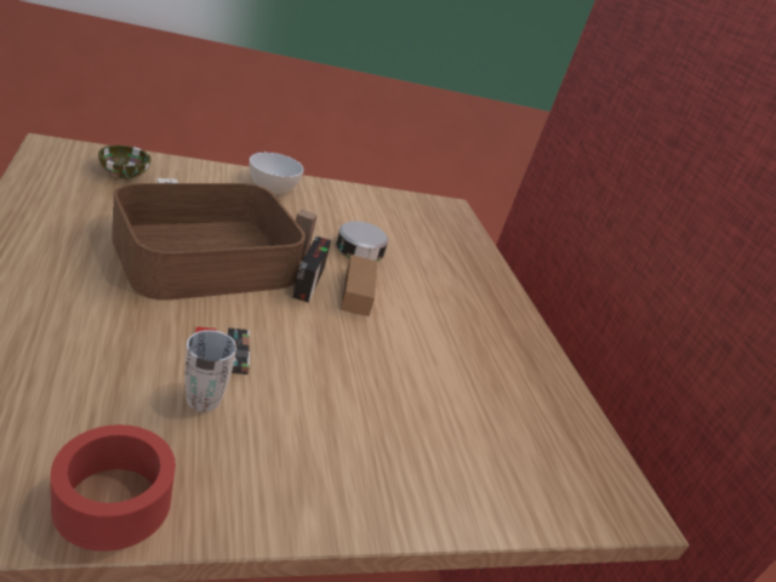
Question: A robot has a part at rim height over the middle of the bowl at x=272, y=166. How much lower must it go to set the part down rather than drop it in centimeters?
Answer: 5

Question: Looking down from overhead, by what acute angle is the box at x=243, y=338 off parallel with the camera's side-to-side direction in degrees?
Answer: 80

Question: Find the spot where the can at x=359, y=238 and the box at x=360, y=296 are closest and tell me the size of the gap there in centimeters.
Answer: 4

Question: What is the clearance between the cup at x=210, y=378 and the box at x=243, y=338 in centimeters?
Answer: 3

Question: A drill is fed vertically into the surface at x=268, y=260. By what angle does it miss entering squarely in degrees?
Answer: 90

